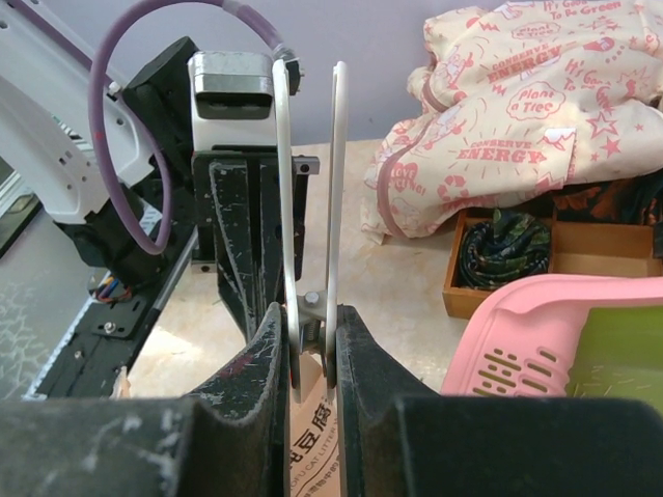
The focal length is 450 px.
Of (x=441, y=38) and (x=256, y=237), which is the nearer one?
(x=256, y=237)

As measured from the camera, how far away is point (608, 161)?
1.149 feet

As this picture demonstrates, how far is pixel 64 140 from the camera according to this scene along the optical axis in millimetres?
461

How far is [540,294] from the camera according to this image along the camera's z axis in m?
0.322

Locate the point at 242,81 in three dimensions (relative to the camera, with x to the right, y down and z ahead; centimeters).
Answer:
(-4.6, -8.7, 23.4)

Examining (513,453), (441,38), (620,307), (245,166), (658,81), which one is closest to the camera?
(513,453)

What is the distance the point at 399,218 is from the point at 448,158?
0.088 m

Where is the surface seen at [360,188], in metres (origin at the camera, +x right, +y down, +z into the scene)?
(0.040, -0.081, 0.608)

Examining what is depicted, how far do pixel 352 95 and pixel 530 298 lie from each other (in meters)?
0.461

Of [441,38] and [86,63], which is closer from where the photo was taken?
[86,63]

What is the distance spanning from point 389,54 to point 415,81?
0.245 ft

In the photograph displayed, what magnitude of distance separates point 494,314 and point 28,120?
45.5 centimetres

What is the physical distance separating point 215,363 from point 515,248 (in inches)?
13.28

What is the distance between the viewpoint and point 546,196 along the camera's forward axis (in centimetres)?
42.1

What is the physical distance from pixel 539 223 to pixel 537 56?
0.565 feet

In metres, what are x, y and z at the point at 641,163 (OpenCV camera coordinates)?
(0.244, -0.067, 0.348)

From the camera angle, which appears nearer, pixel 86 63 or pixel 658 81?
pixel 86 63

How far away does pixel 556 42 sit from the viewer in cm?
42.9

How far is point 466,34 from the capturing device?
0.493m

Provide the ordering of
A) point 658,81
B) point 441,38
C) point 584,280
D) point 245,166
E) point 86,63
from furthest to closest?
1. point 441,38
2. point 658,81
3. point 86,63
4. point 584,280
5. point 245,166

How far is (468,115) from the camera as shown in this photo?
0.422 metres

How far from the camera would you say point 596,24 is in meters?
0.436

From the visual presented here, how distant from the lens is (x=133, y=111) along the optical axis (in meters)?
0.330
